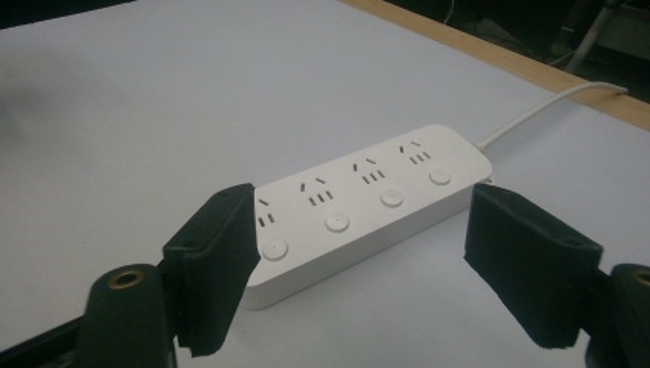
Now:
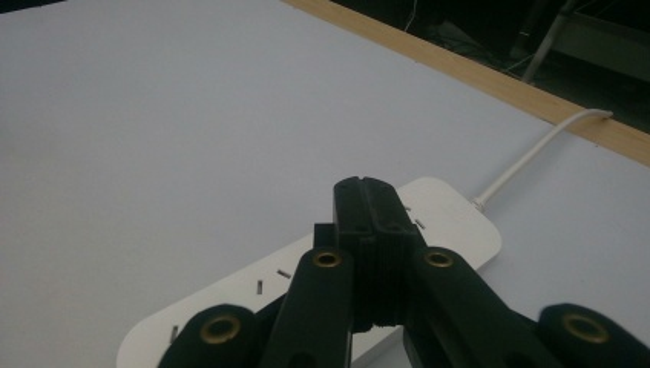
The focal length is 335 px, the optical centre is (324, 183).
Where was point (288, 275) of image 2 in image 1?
[324, 181]
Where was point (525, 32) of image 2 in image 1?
[568, 28]
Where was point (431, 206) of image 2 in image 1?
[438, 144]
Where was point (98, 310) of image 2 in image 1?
[186, 207]
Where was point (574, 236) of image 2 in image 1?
[564, 180]
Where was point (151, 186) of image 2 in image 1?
[219, 130]
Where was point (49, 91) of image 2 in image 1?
[140, 63]
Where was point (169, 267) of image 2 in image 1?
[234, 183]
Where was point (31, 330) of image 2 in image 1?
[143, 215]
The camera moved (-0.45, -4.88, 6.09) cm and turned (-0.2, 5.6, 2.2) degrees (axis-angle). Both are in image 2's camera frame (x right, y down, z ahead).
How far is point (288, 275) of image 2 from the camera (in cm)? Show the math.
Match in image 1: (324, 181)
Lens distortion: small
Without the rotation = (324, 181) rotated by (0.2, -5.6, -2.2) degrees = (291, 180)
Parallax in y = 180 − 275 = -95 px
Pixels from centre = 180 − 183 = -3 px
Depth = (focal length × move down − pixels from centre × move ahead) ÷ parallax = (335 × (-4.88) − (-3) × 6.09) ÷ (-95) = (-1634.8 − (-18.27)) ÷ (-95) = -1616.53 ÷ (-95) = 17.0 cm
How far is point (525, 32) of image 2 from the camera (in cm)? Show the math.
Match in image 1: (568, 28)
Lens distortion: small
Without the rotation = (568, 28) rotated by (0.2, -5.6, -2.2) degrees = (516, 28)
Parallax in x = 516 − 525 = -9 px, too small to triangulate
Depth ≈ 159.2 cm
